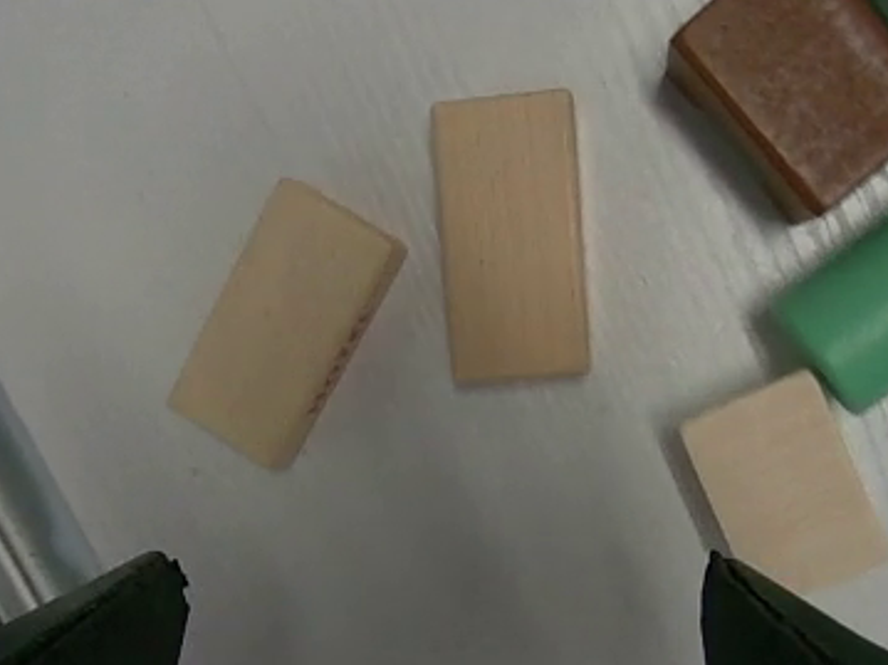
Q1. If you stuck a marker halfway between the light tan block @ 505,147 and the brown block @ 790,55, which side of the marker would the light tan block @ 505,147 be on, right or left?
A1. Left.

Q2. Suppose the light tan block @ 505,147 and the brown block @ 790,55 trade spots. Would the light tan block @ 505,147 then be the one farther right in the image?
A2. Yes.

